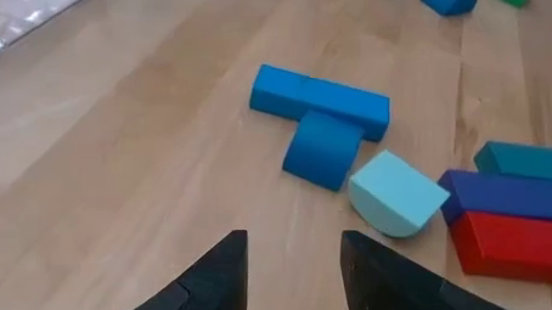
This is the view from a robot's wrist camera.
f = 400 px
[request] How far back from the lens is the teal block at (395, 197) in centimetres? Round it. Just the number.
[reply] 17
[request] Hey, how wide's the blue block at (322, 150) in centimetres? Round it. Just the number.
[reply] 3
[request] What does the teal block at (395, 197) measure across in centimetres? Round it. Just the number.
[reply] 4
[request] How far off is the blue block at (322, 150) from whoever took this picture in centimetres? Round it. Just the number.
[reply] 18
